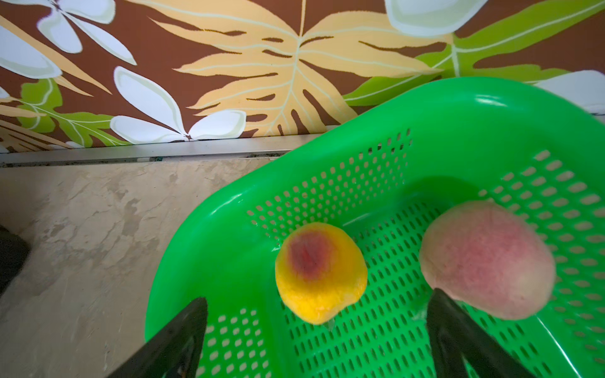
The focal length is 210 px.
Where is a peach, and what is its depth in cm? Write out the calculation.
Pixel: (486, 259)
Endpoints: (470, 304), (509, 213)
Size in the image = sqrt((509 - 470)^2 + (304 - 213)^2) = 99 px
Real size ≈ 5.9 cm
Distance from the camera = focal length * real size / size in the image = 210 * 5.9 / 99 = 12.5 cm
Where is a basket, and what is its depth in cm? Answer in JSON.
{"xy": [469, 138], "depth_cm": 15.4}
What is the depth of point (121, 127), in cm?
31.6
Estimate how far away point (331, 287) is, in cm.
14.1
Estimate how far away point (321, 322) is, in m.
0.149
